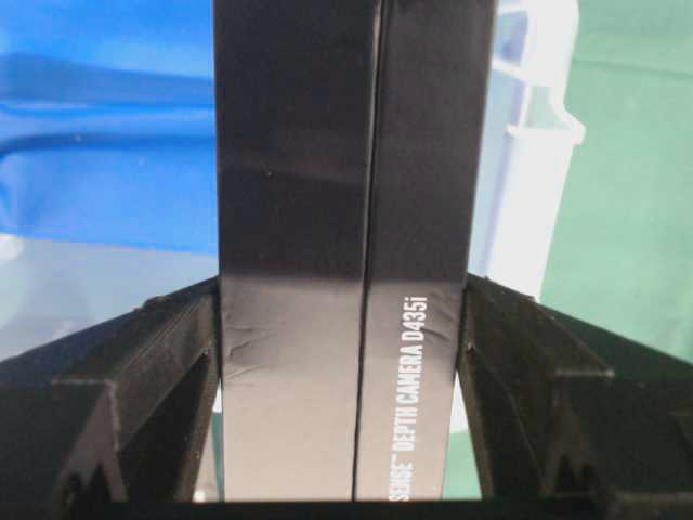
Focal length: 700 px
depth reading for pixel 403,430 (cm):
16
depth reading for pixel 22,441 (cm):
8
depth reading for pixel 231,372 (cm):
15
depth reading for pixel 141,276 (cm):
44
